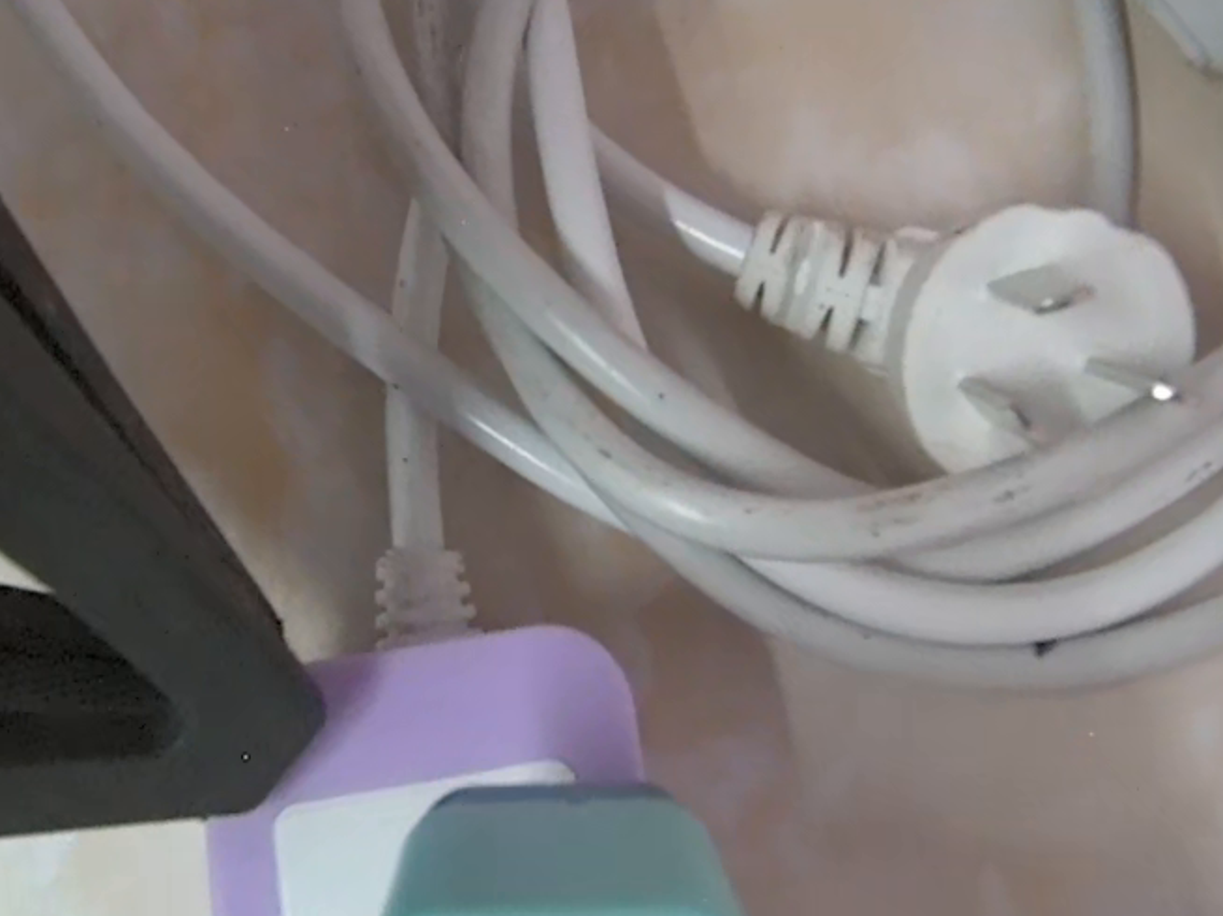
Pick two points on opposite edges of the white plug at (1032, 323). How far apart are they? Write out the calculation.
Real span ≈ 3.4 cm
Edges: (898, 372), (1178, 271)
Span in pixels = √((1178 − 898)² + (372 − 271)²) = 298 px
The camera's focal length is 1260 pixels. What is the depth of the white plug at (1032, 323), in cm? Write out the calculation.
Depth = focal length × real span ÷ span in pixels = 1260 × 3.4 ÷ 298 = 14.4 cm
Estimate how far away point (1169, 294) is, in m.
0.148
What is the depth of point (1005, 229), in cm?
14.7
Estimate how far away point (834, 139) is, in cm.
18.7
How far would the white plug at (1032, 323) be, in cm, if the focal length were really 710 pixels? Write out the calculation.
Depth = focal length × real span ÷ span in pixels = 710 × 3.4 ÷ 298 = 8.1 cm
